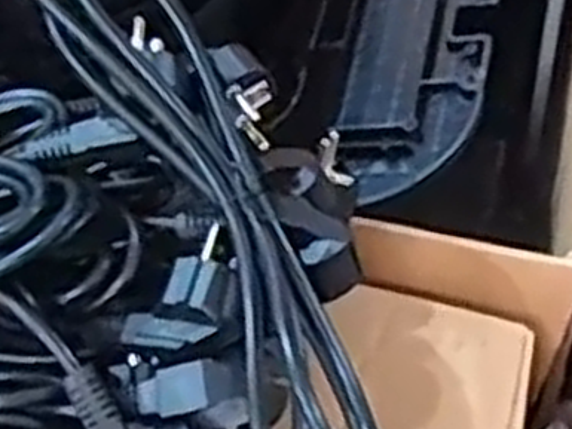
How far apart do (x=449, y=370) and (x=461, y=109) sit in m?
0.15

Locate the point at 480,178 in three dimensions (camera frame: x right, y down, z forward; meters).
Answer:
(0.110, -0.020, 0.675)

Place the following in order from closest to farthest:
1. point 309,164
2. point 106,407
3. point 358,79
point 106,407 → point 309,164 → point 358,79

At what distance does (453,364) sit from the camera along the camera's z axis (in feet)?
1.86

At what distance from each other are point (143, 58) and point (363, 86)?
0.23m

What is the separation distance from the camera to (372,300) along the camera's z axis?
58.2 cm

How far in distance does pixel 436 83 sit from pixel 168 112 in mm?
227

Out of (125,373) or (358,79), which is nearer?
(125,373)

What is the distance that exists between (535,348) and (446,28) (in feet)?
0.61

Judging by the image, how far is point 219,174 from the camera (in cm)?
44.7

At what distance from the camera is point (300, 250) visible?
454 millimetres

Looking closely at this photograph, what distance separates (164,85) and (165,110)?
1.1 cm

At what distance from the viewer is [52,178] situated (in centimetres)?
47.1

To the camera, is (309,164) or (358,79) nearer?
(309,164)

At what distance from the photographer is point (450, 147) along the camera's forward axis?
2.031 feet

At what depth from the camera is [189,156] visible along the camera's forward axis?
45.0cm

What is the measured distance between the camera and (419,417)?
0.56 metres

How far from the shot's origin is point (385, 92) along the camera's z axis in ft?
2.13

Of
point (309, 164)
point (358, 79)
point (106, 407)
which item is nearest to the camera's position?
point (106, 407)

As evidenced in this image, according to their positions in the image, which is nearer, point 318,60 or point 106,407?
point 106,407

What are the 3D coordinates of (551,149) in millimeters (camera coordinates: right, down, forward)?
(154, -38, 693)

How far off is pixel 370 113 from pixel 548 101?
0.392 ft

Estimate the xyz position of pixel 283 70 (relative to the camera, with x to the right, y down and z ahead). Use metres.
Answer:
(-0.002, -0.085, 0.704)
